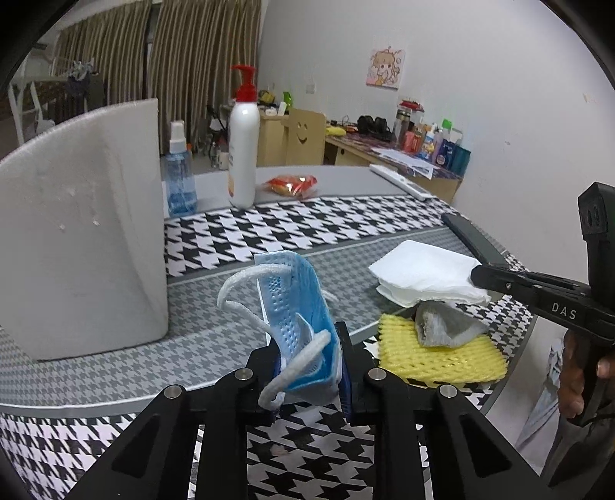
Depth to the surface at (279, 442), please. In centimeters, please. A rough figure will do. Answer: 11 cm.
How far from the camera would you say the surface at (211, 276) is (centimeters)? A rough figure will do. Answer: 21 cm.
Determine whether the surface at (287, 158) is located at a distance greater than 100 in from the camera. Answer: No.
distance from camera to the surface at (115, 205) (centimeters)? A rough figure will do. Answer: 8 cm.
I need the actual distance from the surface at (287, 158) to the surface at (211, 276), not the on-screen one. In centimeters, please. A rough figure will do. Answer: 124 cm.
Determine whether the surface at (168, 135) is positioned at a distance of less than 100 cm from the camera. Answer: No.
